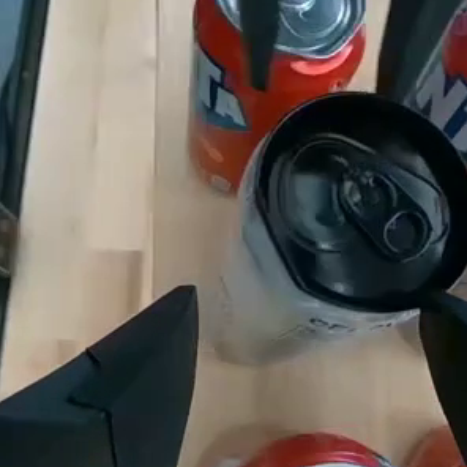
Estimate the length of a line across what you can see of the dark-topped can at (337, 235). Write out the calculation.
Real span ~ 5.2 cm
Opposite edges: (242, 213), (465, 266)
Apparent span = sqrt((465 - 242)**2 + (266 - 213)**2) = 229 px
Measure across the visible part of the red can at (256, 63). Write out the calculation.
Real span ~ 6.1 cm
Opposite edges: (193, 62), (357, 67)
Apparent span = sqrt((357 - 193)**2 + (67 - 62)**2) = 164 px
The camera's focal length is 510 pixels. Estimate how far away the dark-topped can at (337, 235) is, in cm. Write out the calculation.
Depth = focal length * real span / apparent span = 510 * 5.2 / 229 = 11.6 cm
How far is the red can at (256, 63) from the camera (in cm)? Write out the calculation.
Depth = focal length * real span / apparent span = 510 * 6.1 / 164 = 19.0 cm
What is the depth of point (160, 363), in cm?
7.6
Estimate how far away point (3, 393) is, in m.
0.355
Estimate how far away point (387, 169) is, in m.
0.122
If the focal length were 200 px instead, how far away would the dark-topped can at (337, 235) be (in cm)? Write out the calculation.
Depth = focal length * real span / apparent span = 200 * 5.2 / 229 = 4.5 cm
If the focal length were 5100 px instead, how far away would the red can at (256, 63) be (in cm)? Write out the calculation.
Depth = focal length * real span / apparent span = 5100 * 6.1 / 164 = 189.7 cm
